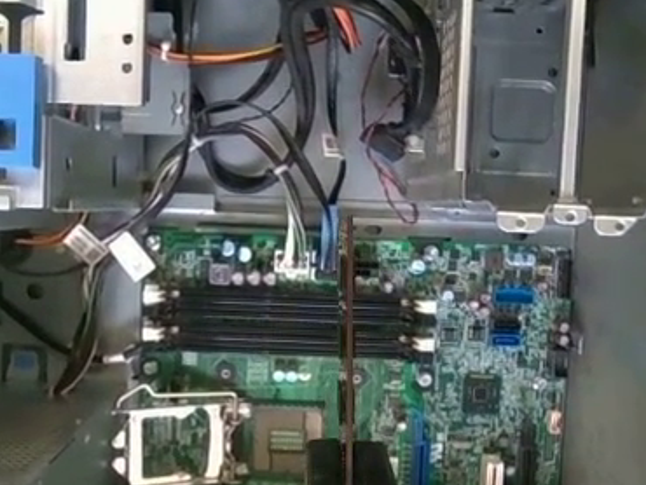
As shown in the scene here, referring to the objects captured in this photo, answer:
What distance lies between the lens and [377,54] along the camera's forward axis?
1.277 ft

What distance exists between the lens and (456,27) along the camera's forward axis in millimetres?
275

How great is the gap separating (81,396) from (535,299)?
0.847ft

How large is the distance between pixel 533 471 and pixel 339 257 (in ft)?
0.546

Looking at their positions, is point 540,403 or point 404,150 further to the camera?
point 540,403

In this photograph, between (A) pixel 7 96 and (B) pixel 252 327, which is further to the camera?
(B) pixel 252 327

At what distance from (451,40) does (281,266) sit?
0.144 m

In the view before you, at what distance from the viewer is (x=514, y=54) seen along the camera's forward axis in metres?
0.401

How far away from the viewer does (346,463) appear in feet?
0.484

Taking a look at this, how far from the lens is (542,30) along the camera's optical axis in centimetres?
39.9

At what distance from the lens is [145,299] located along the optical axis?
1.217ft

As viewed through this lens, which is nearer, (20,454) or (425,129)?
(20,454)

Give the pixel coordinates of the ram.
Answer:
(344, 356)

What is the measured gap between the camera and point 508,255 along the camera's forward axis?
1.288ft

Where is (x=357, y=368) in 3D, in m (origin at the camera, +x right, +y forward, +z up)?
(0.019, 0.394, -0.072)

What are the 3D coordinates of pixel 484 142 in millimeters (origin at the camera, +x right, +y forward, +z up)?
(93, 405, 58)

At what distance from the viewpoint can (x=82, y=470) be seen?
0.317m

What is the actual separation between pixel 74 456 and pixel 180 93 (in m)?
0.179
